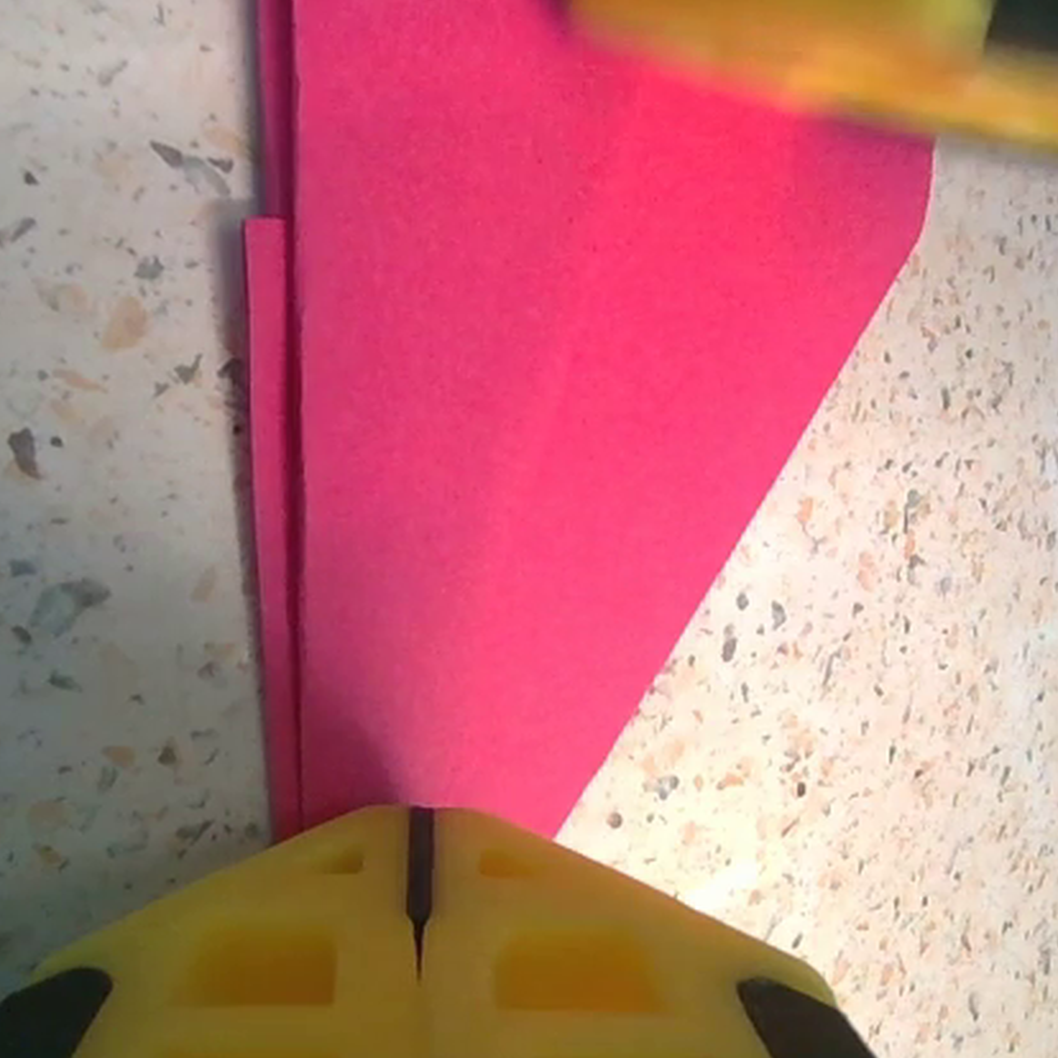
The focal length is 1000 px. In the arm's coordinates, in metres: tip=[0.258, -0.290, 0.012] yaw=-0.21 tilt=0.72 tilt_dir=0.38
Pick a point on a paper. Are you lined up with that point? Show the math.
Paper: at (589, 277)
Where the gripper would land, going straight down: (398, 849)
Error right in the picture ≈ 0.022 m
Error up in the picture ≈ 0.056 m
Picture right, in the arm's axes = (cos(yaw), sin(yaw)) = (cos(-0.21), sin(-0.21)) = (0.978, -0.208)
Picture up, in the arm's axes = (-sin(yaw), cos(yaw)) = (0.208, 0.978)
Move = error right × picture right + error up × picture up = 0.022 × (0.978, -0.208) + 0.056 × (0.208, 0.978) = (0.033, 0.050) m
Goal = tip + move = (0.258, -0.290) + (0.033, 0.050) = (0.291, -0.240) m
Distance to move = √(0.033² + 0.050²) = 0.060 m
Lined up (within 0.02 m)? 0.060 ≥ 0.02, so no
